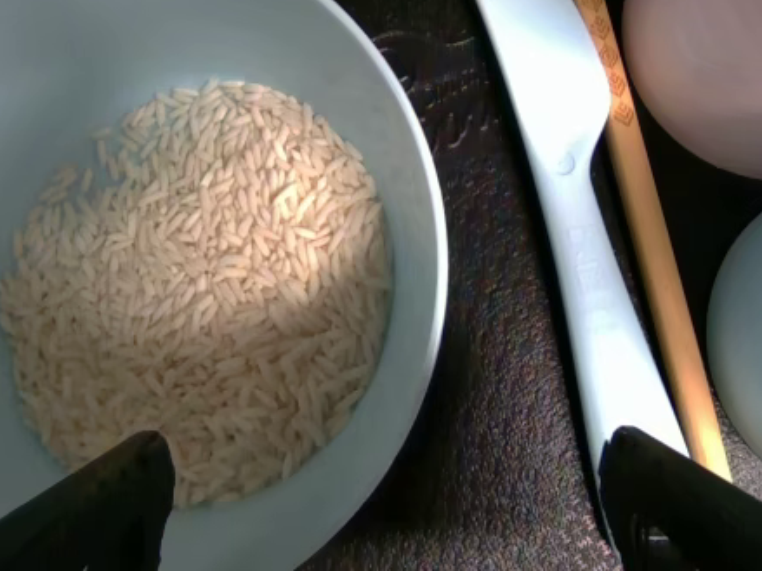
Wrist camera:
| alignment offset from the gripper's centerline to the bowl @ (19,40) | 7 cm left, then 6 cm up. |
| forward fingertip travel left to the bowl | 5 cm. |
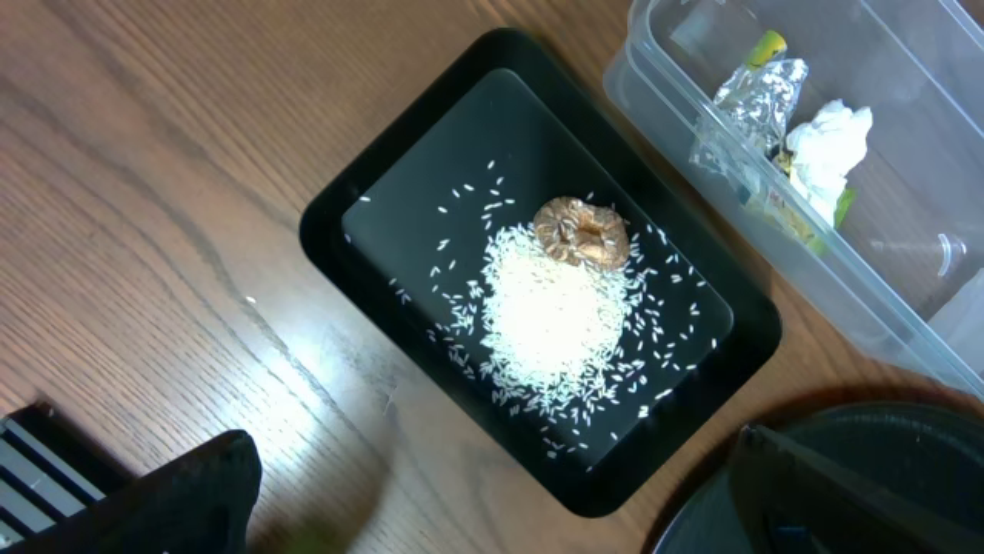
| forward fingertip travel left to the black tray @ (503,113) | 27 cm. |
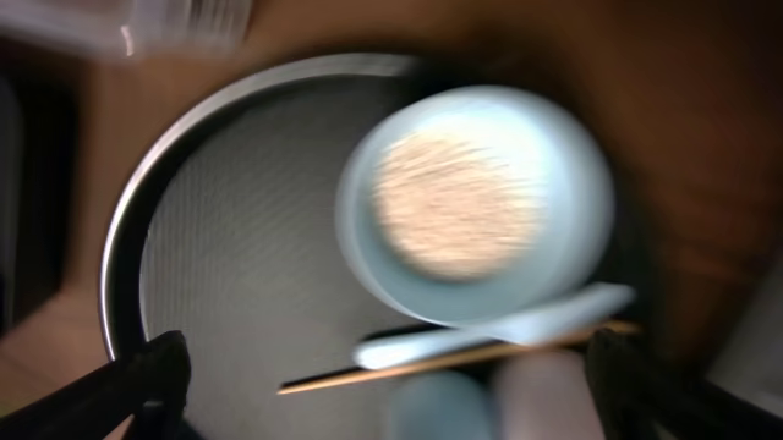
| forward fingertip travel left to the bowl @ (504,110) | 14 cm. |
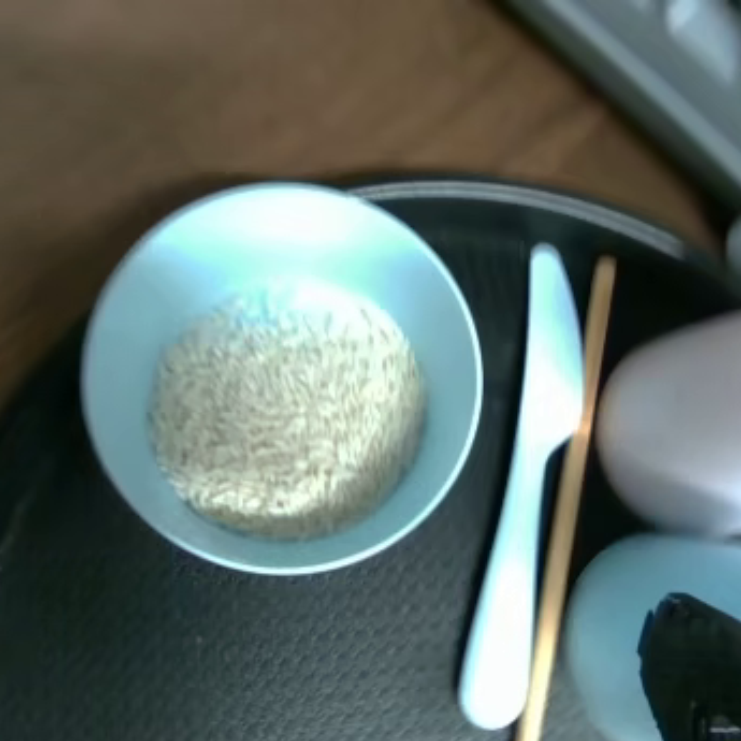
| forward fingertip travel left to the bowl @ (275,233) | 16 cm. |
